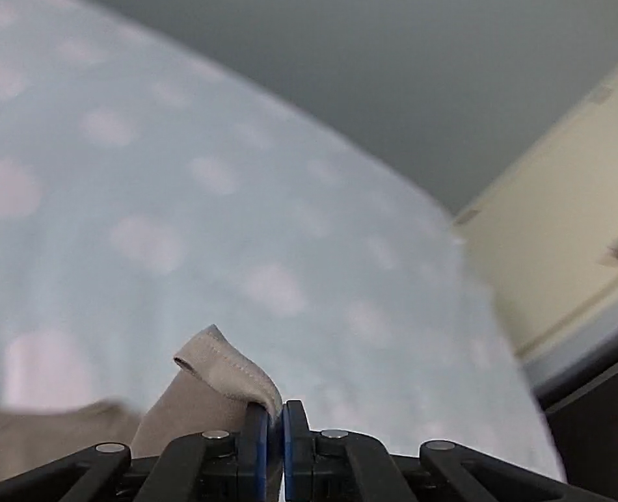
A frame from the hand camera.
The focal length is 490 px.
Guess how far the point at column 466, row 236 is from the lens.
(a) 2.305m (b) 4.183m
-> (a)
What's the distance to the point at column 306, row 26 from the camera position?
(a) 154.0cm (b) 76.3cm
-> (a)
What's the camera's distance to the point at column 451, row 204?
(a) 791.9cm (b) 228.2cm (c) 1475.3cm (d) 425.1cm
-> (b)
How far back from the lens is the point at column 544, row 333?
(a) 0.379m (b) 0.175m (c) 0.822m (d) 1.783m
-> (d)
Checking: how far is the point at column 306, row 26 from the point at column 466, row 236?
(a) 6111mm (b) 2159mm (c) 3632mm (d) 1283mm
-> (d)
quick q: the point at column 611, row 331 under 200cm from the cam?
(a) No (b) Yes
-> (b)
